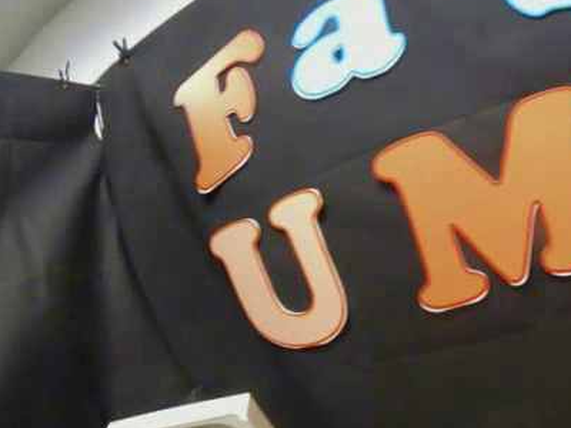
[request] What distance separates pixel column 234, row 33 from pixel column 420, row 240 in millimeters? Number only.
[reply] 682
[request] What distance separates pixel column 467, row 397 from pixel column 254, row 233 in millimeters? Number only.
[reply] 533
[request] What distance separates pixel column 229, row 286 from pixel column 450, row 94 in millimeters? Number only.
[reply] 643
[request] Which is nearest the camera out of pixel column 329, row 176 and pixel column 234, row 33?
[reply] pixel column 329, row 176
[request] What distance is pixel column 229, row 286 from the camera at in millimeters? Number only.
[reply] 1017
